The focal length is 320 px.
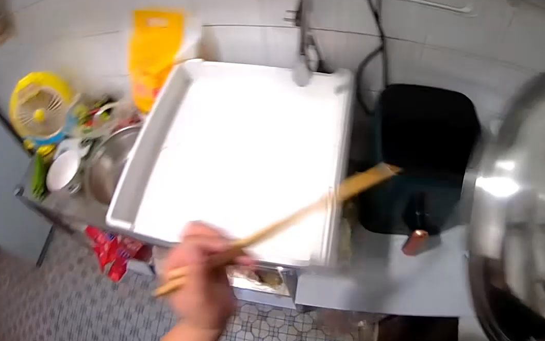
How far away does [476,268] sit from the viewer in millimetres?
213

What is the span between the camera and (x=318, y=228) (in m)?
0.449

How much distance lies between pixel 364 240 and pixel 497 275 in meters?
0.469

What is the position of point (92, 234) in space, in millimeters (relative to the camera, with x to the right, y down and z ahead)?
(-769, 258, 1169)

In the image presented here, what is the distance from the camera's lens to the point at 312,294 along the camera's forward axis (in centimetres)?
65.3

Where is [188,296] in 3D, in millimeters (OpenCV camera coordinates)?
(-78, 109, 261)

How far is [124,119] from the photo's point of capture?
0.780m

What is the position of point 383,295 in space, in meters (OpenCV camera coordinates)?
(0.237, 0.279, 0.637)

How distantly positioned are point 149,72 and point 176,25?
14.9cm

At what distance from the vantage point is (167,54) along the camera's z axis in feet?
2.134

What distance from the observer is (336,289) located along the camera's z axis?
0.643m

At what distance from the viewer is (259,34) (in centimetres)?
64.0

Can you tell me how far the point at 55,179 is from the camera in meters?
0.791

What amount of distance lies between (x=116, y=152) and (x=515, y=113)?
85.5cm

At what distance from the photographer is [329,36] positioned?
61.1cm
